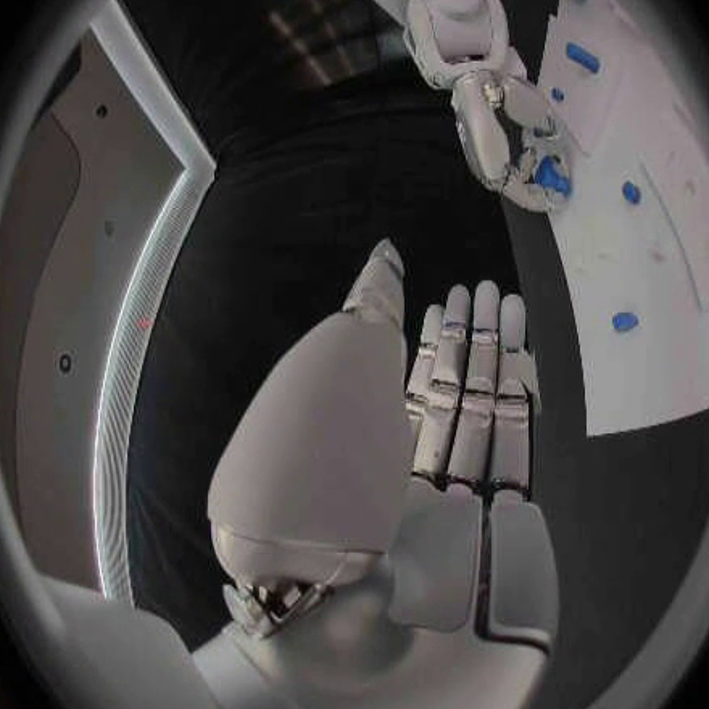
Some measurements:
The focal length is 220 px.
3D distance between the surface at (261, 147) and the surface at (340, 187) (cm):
86.7
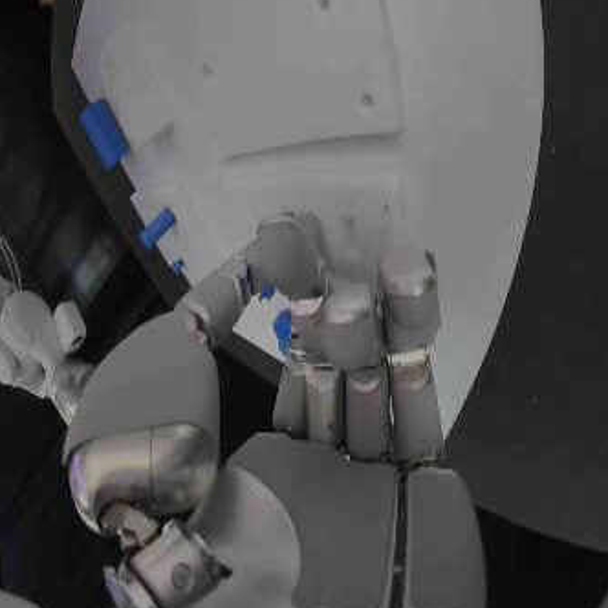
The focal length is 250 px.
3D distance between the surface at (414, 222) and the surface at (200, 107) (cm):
12.7
